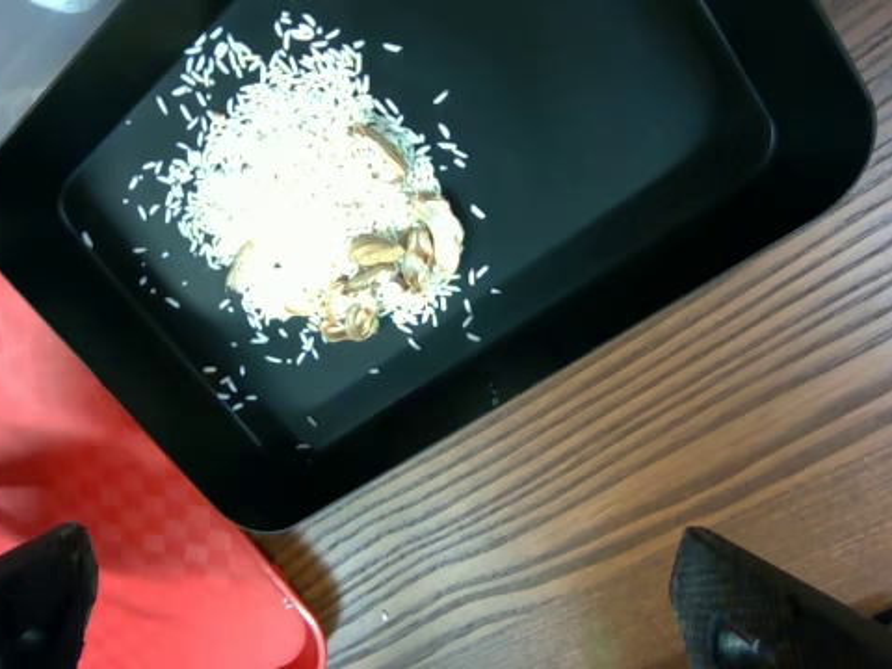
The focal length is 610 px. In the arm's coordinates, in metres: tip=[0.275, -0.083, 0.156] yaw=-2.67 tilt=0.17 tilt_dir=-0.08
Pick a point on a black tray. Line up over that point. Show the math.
Black tray: pixel (658, 119)
Where the gripper would land: (442, 287)
Offset right in the picture: about 0.075 m
Offset up in the picture: about 0.065 m
Picture right, in the arm's axes = (cos(yaw), sin(yaw)) = (cos(-2.67), sin(-2.67)) = (-0.891, -0.454)
Picture up, in the arm's axes = (-sin(yaw), cos(yaw)) = (0.454, -0.891)
Move = offset right * picture right + offset up * picture up = 0.075 * (-0.891, -0.454) + 0.065 * (0.454, -0.891) = (-0.037, -0.092) m
Goal = tip + move = (0.275, -0.083) + (-0.037, -0.092) = (0.238, -0.175) m
Length of the move = sqrt((-0.037)^2 + (-0.092)^2) = 0.099 m
Lined up already (within 0.02 m)? 0.099 >= 0.02, so no
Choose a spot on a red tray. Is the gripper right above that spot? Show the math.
Red tray: pixel (39, 456)
Where the gripper would land: (442, 287)
Offset right in the picture: about -0.210 m
Offset up in the picture: about -0.104 m
Picture right, in the arm's axes = (cos(yaw), sin(yaw)) = (cos(-2.67), sin(-2.67)) = (-0.891, -0.454)
Picture up, in the arm's axes = (-sin(yaw), cos(yaw)) = (0.454, -0.891)
Move = offset right * picture right + offset up * picture up = -0.210 * (-0.891, -0.454) + (-0.104) * (0.454, -0.891) = (0.140, 0.188) m
Goal = tip + move = (0.275, -0.083) + (0.140, 0.188) = (0.415, 0.105) m
Length of the move = sqrt(0.140^2 + 0.188^2) = 0.234 m
Lined up (within 0.02 m)? 0.234 >= 0.02, so no
